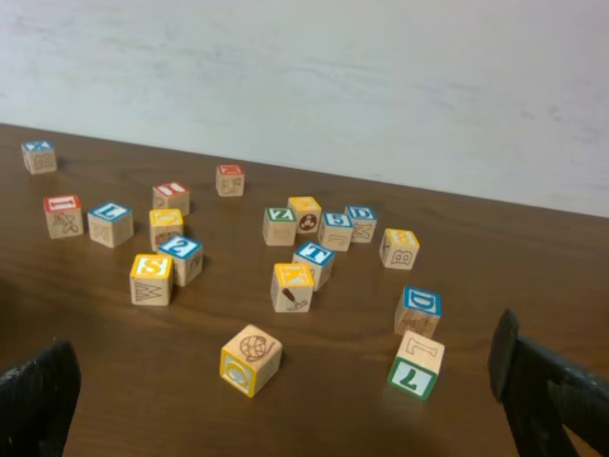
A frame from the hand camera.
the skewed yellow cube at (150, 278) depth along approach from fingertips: 20.4 centimeters
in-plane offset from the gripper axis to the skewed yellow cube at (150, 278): 10.5 centimeters to the left, 10.0 centimeters down
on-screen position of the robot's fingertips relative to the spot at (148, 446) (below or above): above
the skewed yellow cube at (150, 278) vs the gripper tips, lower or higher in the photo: higher
